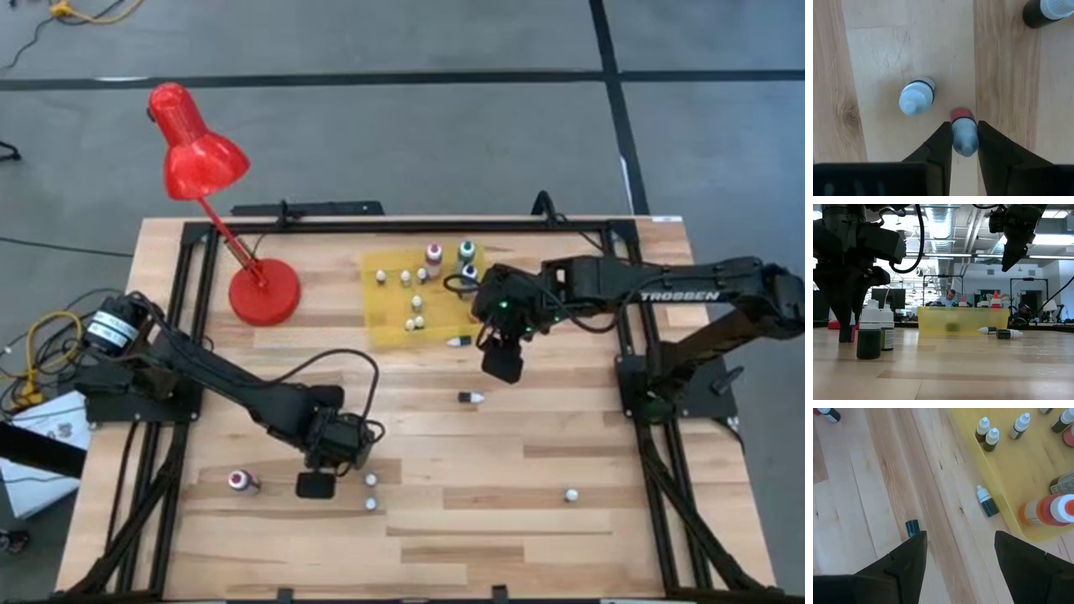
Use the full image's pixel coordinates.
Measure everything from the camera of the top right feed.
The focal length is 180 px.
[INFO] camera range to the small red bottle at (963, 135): 8.9cm
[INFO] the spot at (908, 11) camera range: 11.7cm
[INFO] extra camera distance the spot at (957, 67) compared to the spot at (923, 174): 8.9cm
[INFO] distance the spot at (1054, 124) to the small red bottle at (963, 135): 8.5cm
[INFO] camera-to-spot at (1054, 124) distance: 13.0cm
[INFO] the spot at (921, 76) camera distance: 12.5cm
